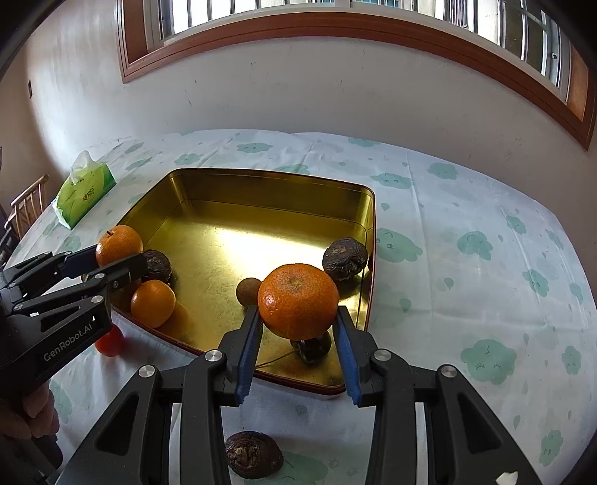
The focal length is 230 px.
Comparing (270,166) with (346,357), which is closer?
(346,357)

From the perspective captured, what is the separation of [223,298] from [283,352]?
0.069 metres

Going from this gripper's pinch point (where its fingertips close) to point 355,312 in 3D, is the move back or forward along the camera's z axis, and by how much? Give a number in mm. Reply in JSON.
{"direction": "forward", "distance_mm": 45}

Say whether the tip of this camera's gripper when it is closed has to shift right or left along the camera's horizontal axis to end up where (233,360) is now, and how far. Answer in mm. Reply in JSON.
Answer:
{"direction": "left", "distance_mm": 24}

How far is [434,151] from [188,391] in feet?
2.002

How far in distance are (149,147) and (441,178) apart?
64.1 cm

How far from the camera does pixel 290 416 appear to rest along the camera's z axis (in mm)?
124

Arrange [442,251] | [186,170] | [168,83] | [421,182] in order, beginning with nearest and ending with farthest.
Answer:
[442,251] < [186,170] < [421,182] < [168,83]

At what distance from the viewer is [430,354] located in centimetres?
14.6

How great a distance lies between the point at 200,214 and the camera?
25.7 cm

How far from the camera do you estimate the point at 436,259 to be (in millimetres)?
208

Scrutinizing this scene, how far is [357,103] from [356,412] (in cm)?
55.8

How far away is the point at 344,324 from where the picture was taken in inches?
3.86

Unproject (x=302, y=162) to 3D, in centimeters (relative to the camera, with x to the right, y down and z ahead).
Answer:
(0.7, -13.8, 33.2)

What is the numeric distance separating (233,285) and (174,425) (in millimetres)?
130

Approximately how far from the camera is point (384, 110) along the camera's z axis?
0.425m

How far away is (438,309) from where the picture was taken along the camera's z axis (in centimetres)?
17.2

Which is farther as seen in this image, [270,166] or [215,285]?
[270,166]

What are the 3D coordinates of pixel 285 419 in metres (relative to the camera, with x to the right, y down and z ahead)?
(-0.008, 0.110, 0.123)

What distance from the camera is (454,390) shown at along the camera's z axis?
0.052m

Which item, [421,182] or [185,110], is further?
[185,110]

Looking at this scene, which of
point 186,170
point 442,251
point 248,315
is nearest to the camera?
point 248,315

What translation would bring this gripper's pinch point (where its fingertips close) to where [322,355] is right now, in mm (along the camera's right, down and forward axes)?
(16, 35, 20)

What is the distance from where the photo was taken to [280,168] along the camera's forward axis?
321 mm

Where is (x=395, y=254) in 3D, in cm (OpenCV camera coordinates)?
(9.7, 0.2, 21.3)

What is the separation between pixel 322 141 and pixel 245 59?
33.9 centimetres

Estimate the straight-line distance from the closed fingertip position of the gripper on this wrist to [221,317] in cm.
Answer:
7.8
